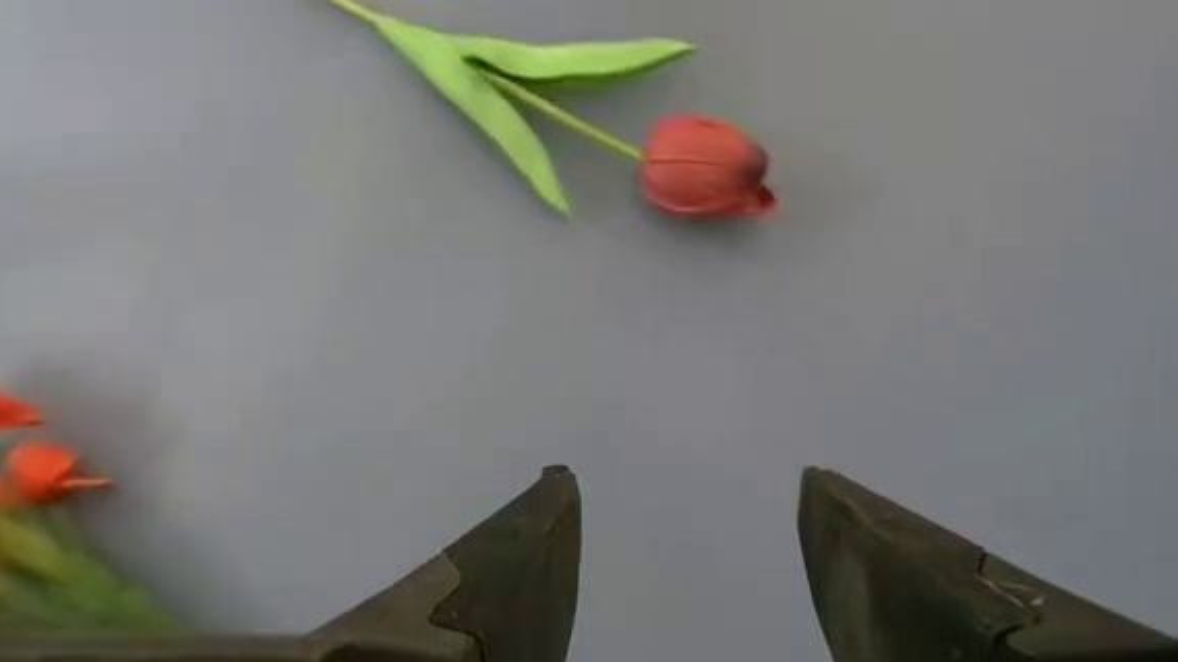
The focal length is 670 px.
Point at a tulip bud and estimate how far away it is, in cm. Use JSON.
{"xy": [702, 166], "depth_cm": 21.8}
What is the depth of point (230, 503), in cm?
24.2
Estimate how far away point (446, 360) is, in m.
0.24
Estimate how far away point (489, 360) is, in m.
0.24
